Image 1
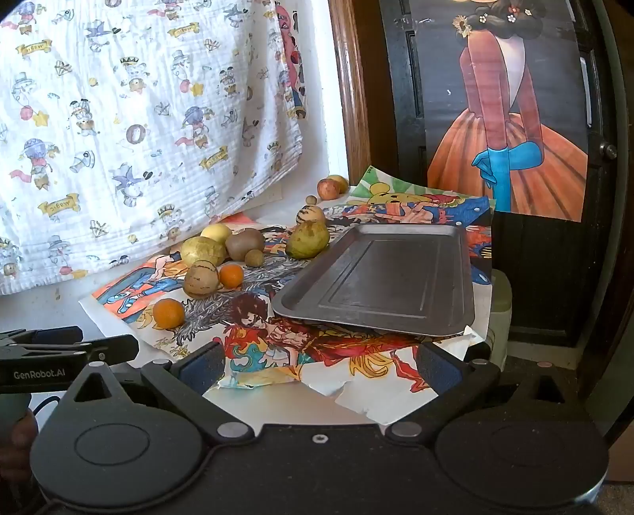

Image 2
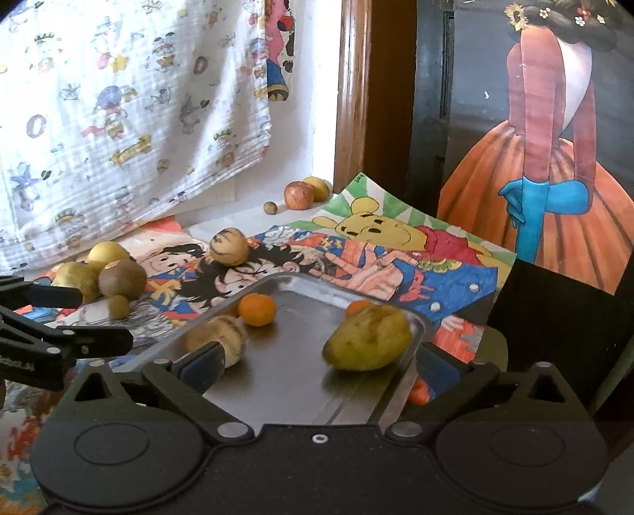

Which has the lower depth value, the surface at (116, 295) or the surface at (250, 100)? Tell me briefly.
The surface at (116, 295), I think.

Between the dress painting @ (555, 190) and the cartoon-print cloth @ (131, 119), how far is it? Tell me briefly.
It comes to 88.8 centimeters.

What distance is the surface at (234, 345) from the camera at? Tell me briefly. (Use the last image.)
It's roughly 21.9 centimeters from the lens.

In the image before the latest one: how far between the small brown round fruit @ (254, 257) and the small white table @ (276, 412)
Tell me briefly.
Best guess: 26.2 centimeters.

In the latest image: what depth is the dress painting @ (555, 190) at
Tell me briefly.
Roughly 53.9 centimeters from the viewpoint.

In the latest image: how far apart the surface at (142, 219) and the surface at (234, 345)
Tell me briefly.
34.1 centimeters

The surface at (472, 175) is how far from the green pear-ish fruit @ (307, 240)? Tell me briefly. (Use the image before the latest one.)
74.5 centimeters or so.

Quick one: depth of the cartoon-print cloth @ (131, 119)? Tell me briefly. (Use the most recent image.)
The cartoon-print cloth @ (131, 119) sits about 33.3 centimeters away.

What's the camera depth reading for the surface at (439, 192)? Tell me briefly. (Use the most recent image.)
Close to 73.8 centimeters.

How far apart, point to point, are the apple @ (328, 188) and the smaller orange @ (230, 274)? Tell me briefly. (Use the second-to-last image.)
Around 48.2 centimeters.

